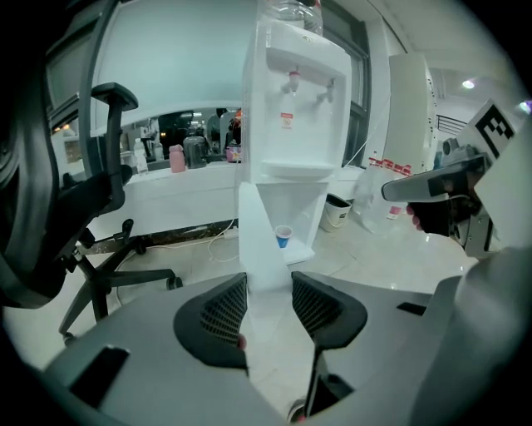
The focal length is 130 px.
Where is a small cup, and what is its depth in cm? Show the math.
Location: (283, 233)
Opposite edges: (283, 225), (283, 247)
Size in the image = 247 − 225 = 22 px
Physical size ≈ 9.5 cm
Distance from the camera = focal length × physical size / size in the image = 130 × 9.5 / 22 = 56.1 cm
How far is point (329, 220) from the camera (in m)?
0.732
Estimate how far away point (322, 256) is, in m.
0.591
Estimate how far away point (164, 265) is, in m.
0.483
